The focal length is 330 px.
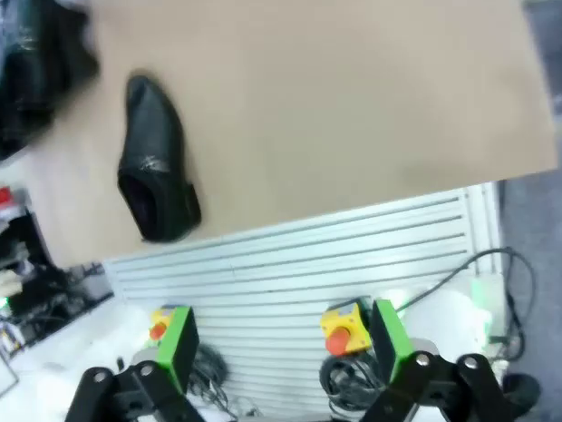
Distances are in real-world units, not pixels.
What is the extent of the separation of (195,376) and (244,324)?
0.966 ft

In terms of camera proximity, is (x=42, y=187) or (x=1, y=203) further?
(x=1, y=203)

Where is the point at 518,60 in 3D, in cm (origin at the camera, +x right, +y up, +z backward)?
(26.7, 17.0, -27.1)

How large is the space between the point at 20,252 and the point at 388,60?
205.7 centimetres

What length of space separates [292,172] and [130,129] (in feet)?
0.860

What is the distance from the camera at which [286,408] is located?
781mm

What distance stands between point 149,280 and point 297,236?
494 millimetres

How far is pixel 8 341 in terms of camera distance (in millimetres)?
2063

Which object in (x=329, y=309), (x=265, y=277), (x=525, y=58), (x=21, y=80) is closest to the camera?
(x=525, y=58)

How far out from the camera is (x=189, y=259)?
2.489 feet

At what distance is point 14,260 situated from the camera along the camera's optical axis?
56.88 inches

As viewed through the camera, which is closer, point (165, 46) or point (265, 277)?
point (165, 46)

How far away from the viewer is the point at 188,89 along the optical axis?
1.508 feet

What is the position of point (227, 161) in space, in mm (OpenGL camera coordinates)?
(-78, 72, -468)

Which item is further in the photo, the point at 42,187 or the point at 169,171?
the point at 42,187

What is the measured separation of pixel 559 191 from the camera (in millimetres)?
896

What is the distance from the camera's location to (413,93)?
13.33 inches

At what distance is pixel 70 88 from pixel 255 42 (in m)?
0.368

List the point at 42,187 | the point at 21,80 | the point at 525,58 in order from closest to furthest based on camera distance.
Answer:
the point at 525,58
the point at 21,80
the point at 42,187

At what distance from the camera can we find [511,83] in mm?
284

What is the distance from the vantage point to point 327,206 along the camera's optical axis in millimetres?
424

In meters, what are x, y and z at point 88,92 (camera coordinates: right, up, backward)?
(-0.392, 0.244, -0.559)

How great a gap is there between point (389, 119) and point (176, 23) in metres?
0.350
